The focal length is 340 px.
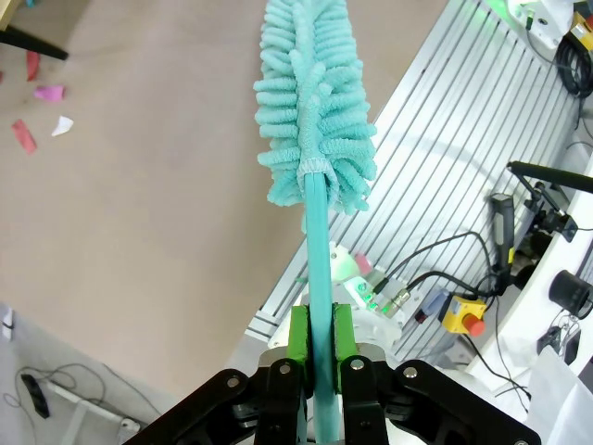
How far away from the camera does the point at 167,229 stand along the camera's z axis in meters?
0.402

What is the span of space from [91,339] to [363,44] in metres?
0.569

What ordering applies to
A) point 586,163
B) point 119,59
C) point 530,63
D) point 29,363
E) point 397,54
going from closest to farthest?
point 119,59, point 397,54, point 530,63, point 586,163, point 29,363

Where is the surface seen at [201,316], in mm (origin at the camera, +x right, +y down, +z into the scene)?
(-137, 122, 446)

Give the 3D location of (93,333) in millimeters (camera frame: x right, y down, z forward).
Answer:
(-312, 157, 426)

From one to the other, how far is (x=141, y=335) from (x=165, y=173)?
23.9cm

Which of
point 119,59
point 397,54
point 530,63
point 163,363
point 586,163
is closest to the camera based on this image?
point 119,59

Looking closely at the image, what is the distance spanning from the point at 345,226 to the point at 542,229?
484mm

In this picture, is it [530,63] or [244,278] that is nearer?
[244,278]

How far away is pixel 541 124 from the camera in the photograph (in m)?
0.597

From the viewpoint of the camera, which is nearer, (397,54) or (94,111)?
(94,111)

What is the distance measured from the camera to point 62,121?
0.337 m

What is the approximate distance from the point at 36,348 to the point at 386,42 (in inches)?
77.83

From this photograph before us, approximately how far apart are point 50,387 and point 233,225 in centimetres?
188.9

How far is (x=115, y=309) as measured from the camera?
0.421m

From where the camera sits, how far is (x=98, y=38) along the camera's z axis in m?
0.316

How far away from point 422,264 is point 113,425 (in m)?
1.866

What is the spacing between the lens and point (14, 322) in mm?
1254

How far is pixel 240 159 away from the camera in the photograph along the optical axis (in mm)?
393

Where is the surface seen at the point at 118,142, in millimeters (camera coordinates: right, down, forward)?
(-221, -106, 360)

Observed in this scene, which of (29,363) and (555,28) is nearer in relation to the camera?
(555,28)

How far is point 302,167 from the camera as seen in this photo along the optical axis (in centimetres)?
15.2

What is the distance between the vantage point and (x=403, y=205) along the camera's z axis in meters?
0.594
